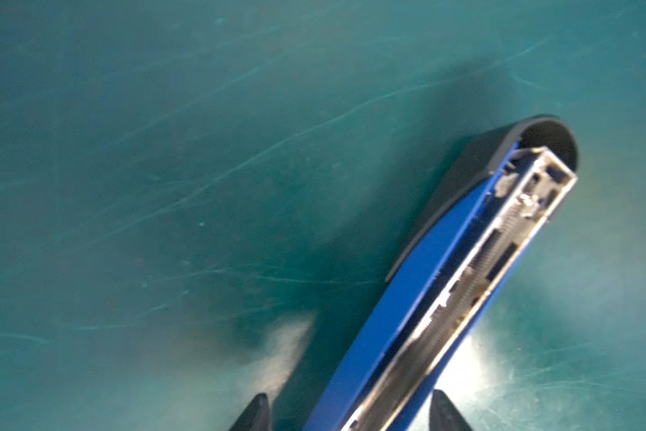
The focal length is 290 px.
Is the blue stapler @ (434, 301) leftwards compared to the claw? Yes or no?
no

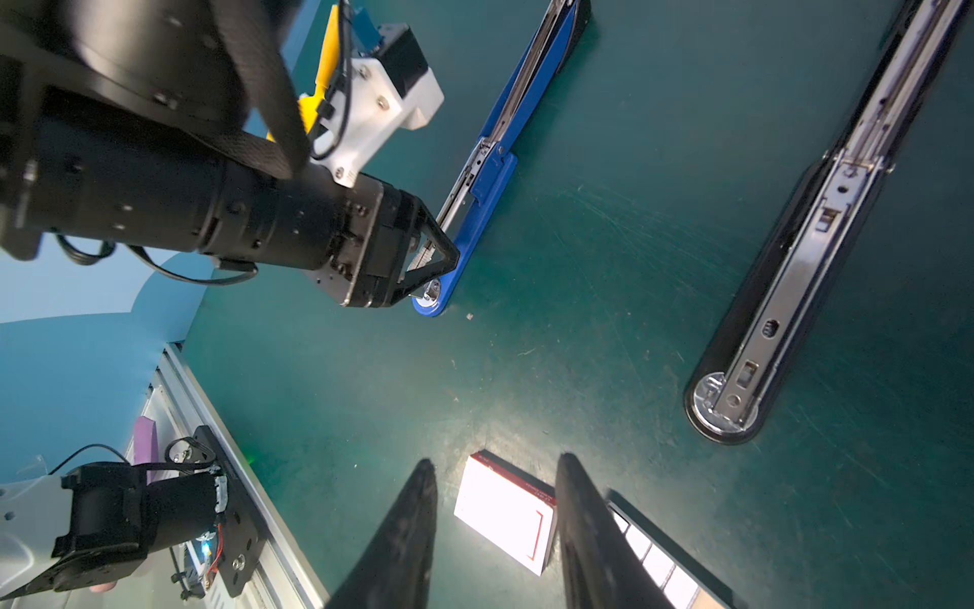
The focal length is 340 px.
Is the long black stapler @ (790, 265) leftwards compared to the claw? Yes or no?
no

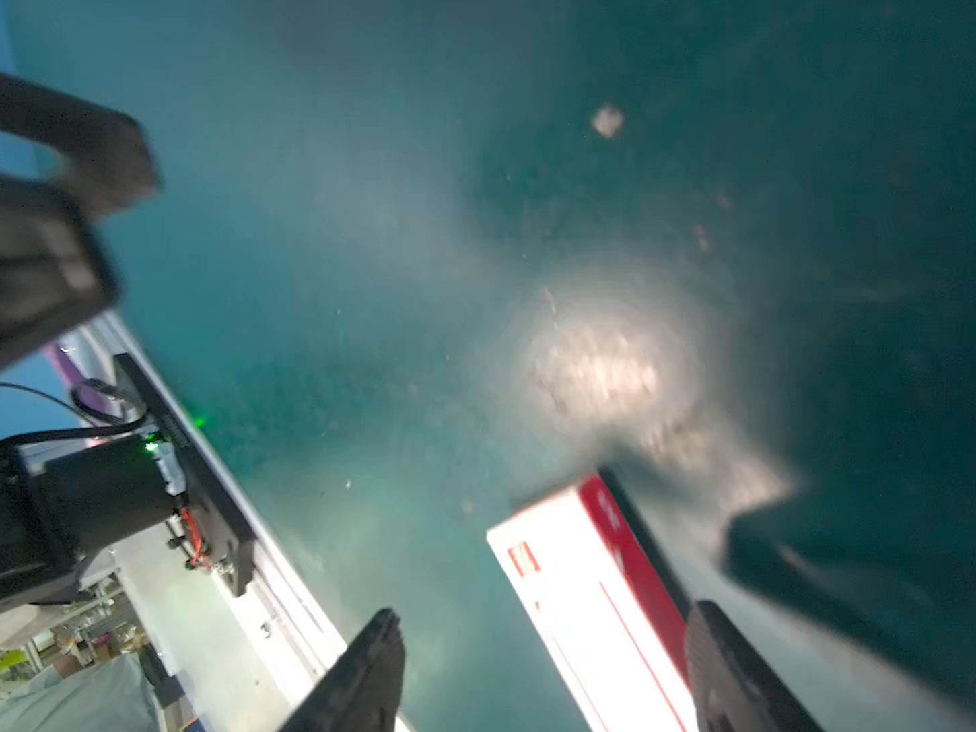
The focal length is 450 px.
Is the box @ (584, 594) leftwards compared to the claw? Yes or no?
no

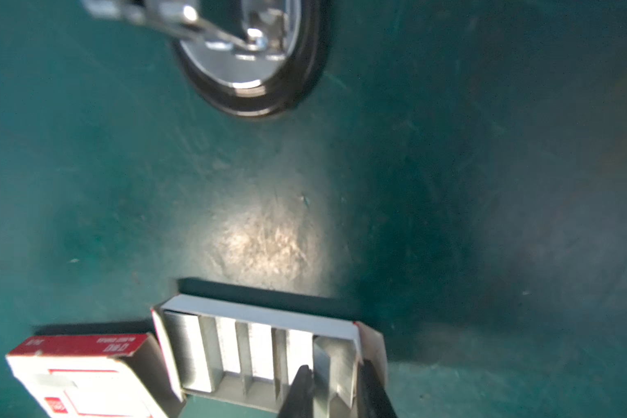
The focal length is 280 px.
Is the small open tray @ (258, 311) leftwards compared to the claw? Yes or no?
yes

